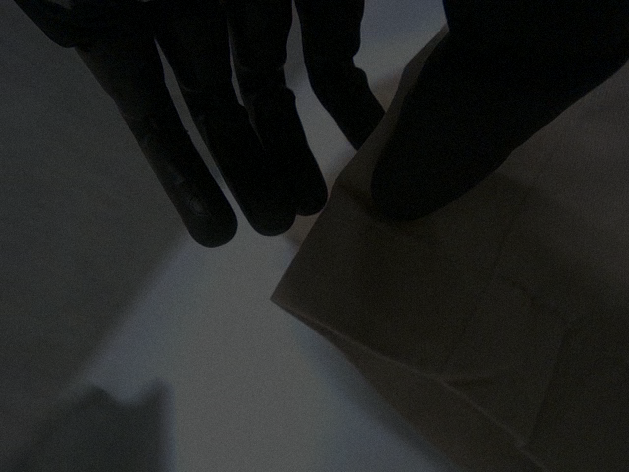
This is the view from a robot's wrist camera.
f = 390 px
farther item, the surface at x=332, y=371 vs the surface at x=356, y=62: The surface at x=356, y=62
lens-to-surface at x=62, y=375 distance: 61.3 centimeters
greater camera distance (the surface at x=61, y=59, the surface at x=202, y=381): The surface at x=61, y=59
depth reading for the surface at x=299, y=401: 26.0 centimeters
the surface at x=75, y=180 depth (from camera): 58.9 centimeters
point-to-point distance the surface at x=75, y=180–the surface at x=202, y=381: 41.9 centimeters
